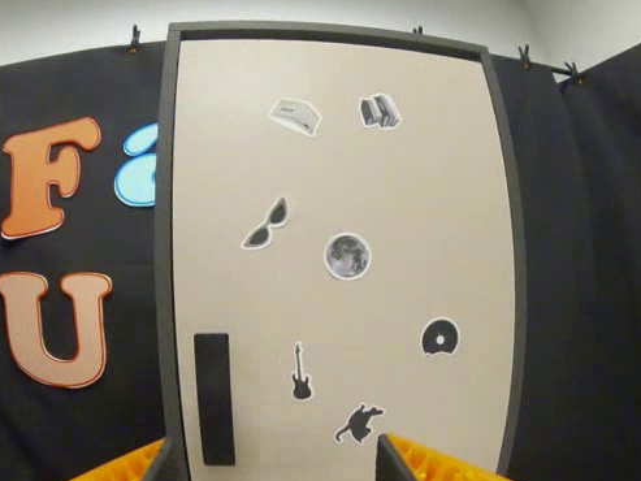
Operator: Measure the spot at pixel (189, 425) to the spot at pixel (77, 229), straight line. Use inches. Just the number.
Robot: 26.1
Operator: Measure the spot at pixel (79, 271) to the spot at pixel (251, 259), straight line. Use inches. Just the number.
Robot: 24.3
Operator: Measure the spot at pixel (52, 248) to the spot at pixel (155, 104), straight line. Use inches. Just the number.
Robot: 17.9
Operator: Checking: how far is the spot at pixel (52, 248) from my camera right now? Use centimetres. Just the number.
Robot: 80.0
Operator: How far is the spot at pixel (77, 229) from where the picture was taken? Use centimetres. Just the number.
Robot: 81.8
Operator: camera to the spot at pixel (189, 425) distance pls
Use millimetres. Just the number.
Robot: 348
